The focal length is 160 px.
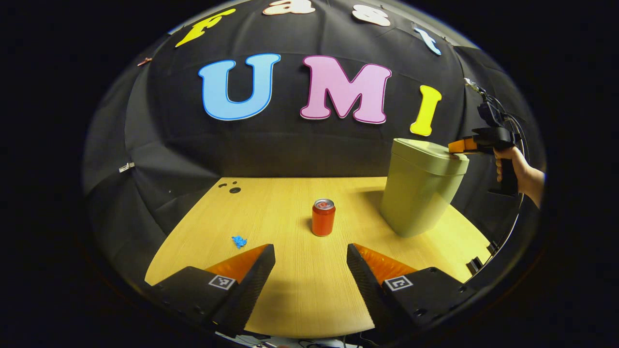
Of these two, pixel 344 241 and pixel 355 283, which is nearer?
pixel 355 283

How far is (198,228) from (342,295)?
463 mm

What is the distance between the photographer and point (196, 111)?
1.536 ft

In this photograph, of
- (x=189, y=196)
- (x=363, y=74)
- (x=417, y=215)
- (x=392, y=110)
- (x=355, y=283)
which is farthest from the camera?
(x=189, y=196)

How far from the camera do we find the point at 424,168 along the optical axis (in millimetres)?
276

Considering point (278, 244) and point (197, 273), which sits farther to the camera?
point (278, 244)

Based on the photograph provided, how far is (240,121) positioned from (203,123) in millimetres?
182

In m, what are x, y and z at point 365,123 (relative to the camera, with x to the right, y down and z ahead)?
(0.225, -0.259, 0.561)

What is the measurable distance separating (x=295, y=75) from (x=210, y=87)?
1.124 feet

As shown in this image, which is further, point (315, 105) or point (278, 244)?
point (315, 105)

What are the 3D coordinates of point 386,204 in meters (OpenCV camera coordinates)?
(0.252, 0.095, 0.458)

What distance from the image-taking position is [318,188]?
663mm

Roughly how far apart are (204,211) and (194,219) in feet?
0.192

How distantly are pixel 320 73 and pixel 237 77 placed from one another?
313 mm

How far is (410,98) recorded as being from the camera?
46.7 centimetres

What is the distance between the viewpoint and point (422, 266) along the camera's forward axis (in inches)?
10.29

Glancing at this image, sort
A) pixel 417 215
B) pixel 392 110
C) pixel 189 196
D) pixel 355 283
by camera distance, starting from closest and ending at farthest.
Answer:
pixel 355 283 < pixel 417 215 < pixel 392 110 < pixel 189 196

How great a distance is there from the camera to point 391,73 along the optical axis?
0.416 m

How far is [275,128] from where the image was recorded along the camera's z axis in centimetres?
57.2

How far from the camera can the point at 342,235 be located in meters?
0.410

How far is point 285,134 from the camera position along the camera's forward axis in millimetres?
592

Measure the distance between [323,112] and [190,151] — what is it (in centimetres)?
64.4

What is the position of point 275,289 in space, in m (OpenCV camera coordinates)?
(-0.072, 0.266, 0.244)
